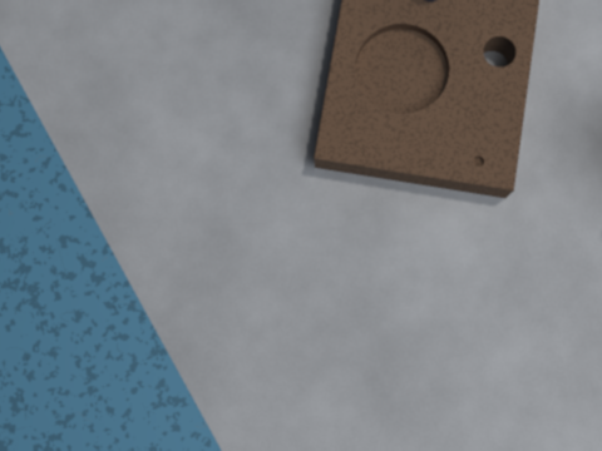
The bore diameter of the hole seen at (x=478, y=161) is 0.6cm.
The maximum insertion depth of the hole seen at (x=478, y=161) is 0.3cm.
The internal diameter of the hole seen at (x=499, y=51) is 1.7cm.
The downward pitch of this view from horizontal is 80°.
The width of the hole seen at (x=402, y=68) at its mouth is 5.0cm.
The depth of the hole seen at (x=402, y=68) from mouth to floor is 0.7cm.
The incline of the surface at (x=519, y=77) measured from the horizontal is 0°.
